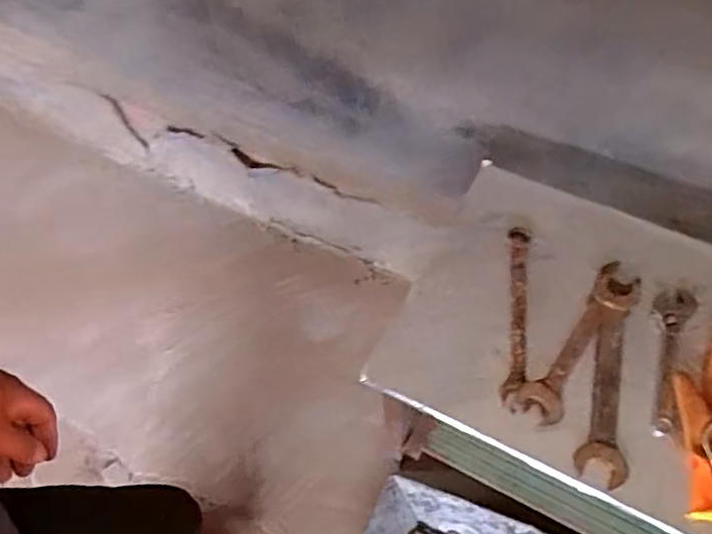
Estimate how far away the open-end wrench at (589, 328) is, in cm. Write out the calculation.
Opposite edges: (620, 264), (514, 410)
Physical size across the view ~ 22.9 cm
Size in the image = sqrt((620 - 514)**2 + (410 - 264)**2) = 180 px
Focal length ~ 620 px
Distance from the camera = focal length * physical size / size in the image = 620 * 22.9 / 180 = 78.9 cm
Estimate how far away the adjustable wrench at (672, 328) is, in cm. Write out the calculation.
Opposite edges: (675, 287), (674, 433)
Physical size across the view ~ 18.2 cm
Size in the image = sqrt((675 - 674)**2 + (433 - 287)**2) = 146 px
Distance from the camera = focal length * physical size / size in the image = 620 * 18.2 / 146 = 77.3 cm
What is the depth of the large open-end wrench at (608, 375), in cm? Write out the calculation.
Opposite edges: (621, 269), (607, 490)
Physical size across the view ~ 27.6 cm
Size in the image = sqrt((621 - 607)**2 + (490 - 269)**2) = 221 px
Distance from the camera = focal length * physical size / size in the image = 620 * 27.6 / 221 = 77.4 cm
